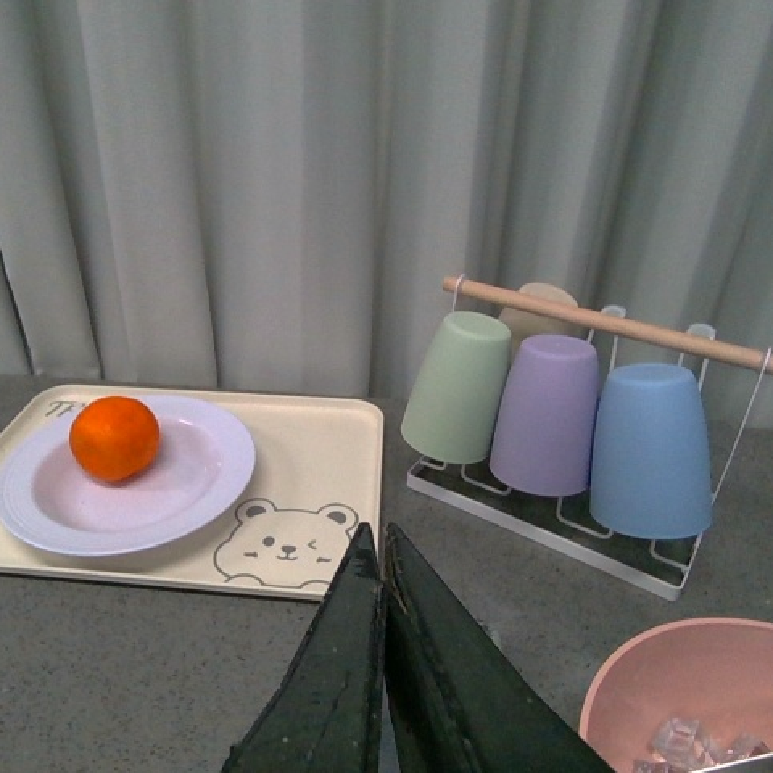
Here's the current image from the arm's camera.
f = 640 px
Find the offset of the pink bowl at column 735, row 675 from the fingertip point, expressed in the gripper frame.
The fingertips need to go 213 mm right, 222 mm down and 138 mm forward.
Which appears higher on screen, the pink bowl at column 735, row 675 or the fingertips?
In the 2D image, the fingertips appear higher than the pink bowl at column 735, row 675.
